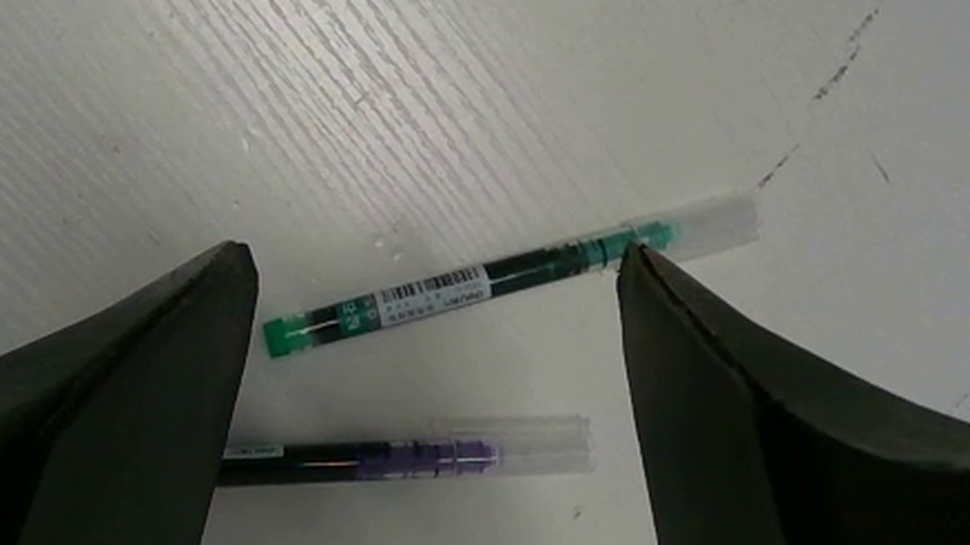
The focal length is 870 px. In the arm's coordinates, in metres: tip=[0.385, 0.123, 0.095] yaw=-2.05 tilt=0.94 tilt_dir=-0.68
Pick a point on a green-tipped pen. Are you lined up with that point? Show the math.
Green-tipped pen: pixel (494, 271)
Where the gripper would land, going straight down: (366, 241)
Error right in the image ≈ 0.034 m
Error up in the image ≈ -0.008 m
Image right, in the arm's axes = (cos(yaw), sin(yaw)) = (cos(-2.05), sin(-2.05)) = (-0.461, -0.887)
Image up, in the arm's axes = (-sin(yaw), cos(yaw)) = (0.887, -0.461)
Move = error right × image right + error up × image up = 0.034 × (-0.461, -0.887) + (-0.008) × (0.887, -0.461) = (-0.023, -0.026) m
New position = tip + move = (0.385, 0.123) + (-0.023, -0.026) = (0.362, 0.097) m
Distance to move = √((-0.023)² + (-0.026)²) = 0.035 m
Lined up (within 0.02 m)? 0.035 ≥ 0.02, so no
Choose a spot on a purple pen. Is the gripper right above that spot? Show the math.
Purple pen: pixel (406, 453)
Where the gripper would land, going straight down: (366, 241)
Error right in the image ≈ 0.011 m
Error up in the image ≈ -0.055 m
Image right, in the arm's axes = (cos(yaw), sin(yaw)) = (cos(-2.05), sin(-2.05)) = (-0.461, -0.887)
Image up, in the arm's axes = (-sin(yaw), cos(yaw)) = (0.887, -0.461)
Move = error right × image right + error up × image up = 0.011 × (-0.461, -0.887) + (-0.055) × (0.887, -0.461) = (-0.054, 0.016) m
New position = tip + move = (0.385, 0.123) + (-0.054, 0.016) = (0.331, 0.139) m
Distance to move = √((-0.054)² + 0.016²) = 0.056 m
Lined up (within 0.02 m)? 0.056 ≥ 0.02, so no
